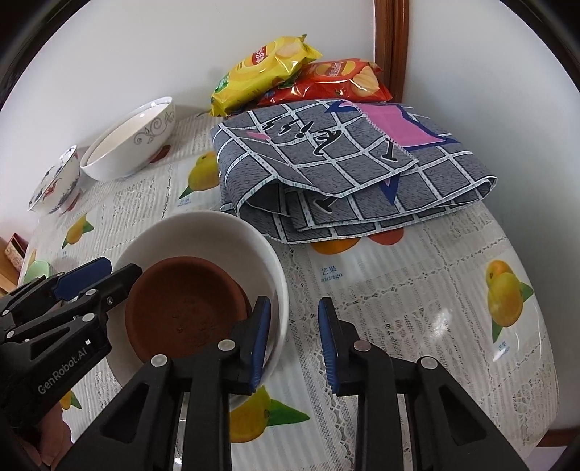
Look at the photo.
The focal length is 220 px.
- Who is nearer to the camera, the spot at pixel 242,134 or the spot at pixel 172,188?
- the spot at pixel 242,134
- Give the pixel coordinates of the brown clay saucer.
- 184,308
- Which is the more faraway one, the spot at pixel 437,247 or the spot at pixel 191,361?
- the spot at pixel 437,247
- Report the point-to-point distance between the folded grey checked cloth at 344,163 and the spot at pixel 242,182.
- 4.0 in
